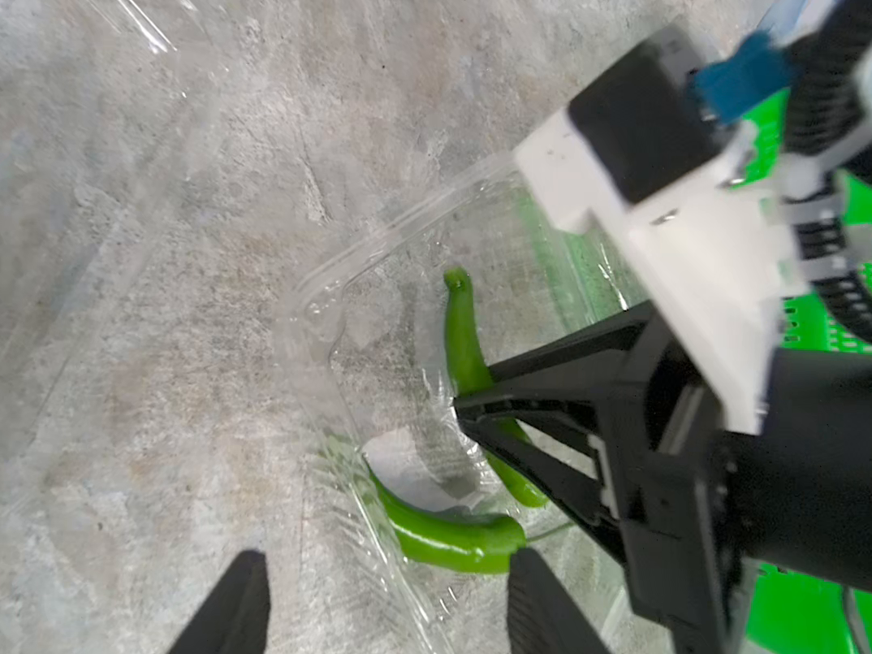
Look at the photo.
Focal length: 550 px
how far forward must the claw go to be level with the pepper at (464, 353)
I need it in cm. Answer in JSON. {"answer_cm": 13}
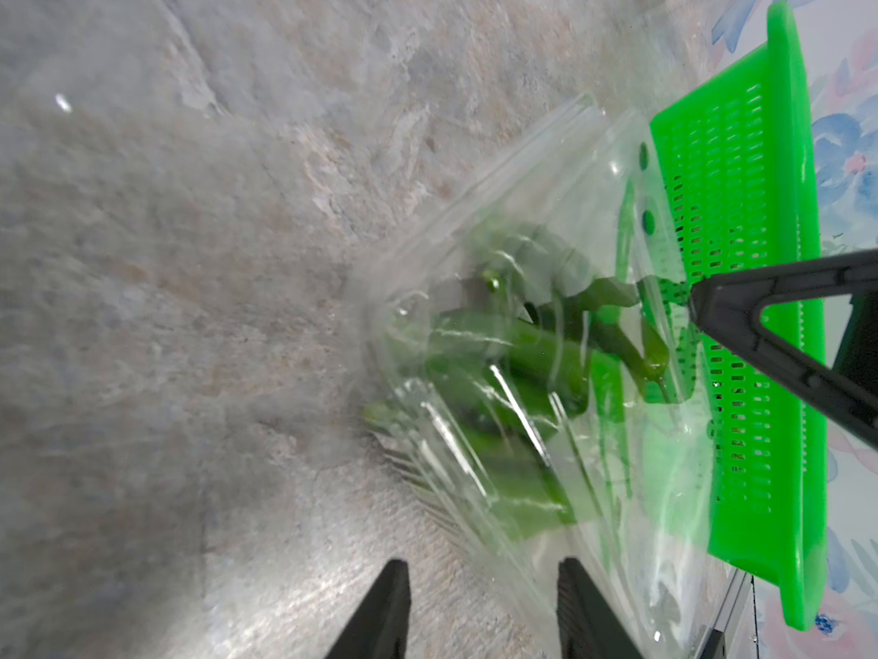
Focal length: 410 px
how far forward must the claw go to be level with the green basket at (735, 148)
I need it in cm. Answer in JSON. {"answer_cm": 22}
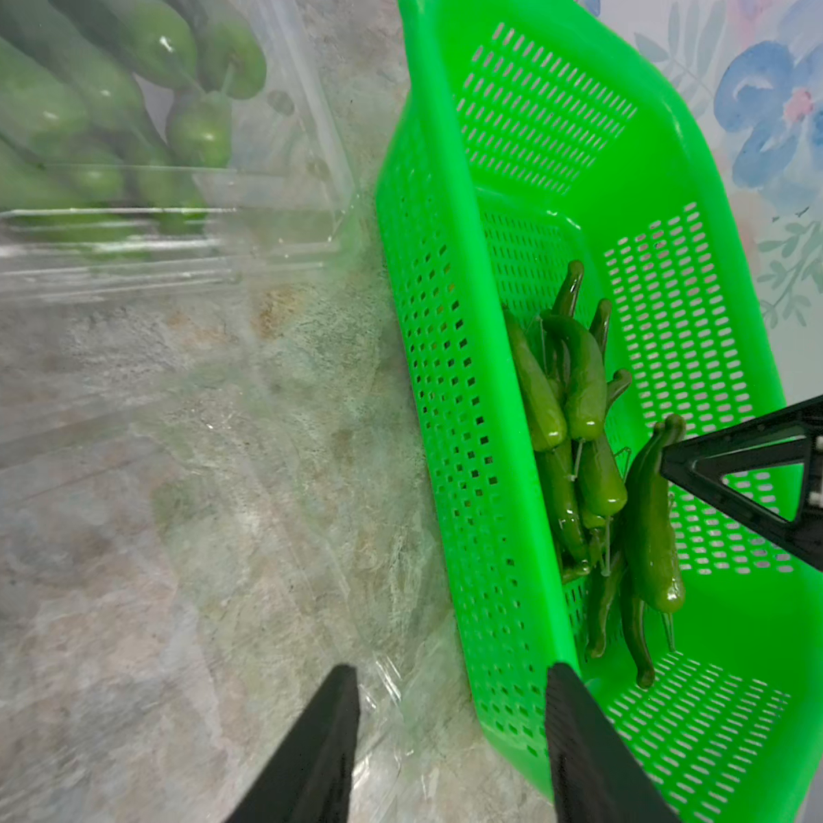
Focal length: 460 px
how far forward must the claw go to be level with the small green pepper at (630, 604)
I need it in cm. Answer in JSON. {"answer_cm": 14}
